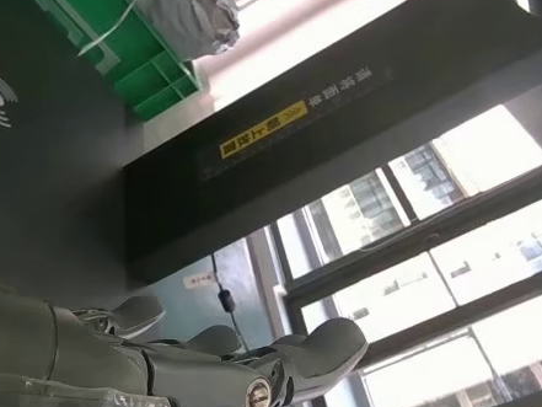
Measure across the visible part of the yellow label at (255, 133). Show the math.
True span ≈ 9.4 cm
Opposite edges: (221, 153), (306, 105)
Span in pixels = sqrt((306 - 221)^2 + (153 - 105)^2) = 98 px
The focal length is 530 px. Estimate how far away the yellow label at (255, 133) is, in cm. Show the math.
Distance from the camera = focal length * true span / span in pixels = 530 * 9.4 / 98 = 50.8 cm
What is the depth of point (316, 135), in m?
0.482
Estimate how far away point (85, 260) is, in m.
0.449
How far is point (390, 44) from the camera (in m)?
0.487
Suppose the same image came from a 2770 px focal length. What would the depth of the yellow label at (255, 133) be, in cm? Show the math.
Distance from the camera = focal length * true span / span in pixels = 2770 * 9.4 / 98 = 265.7 cm
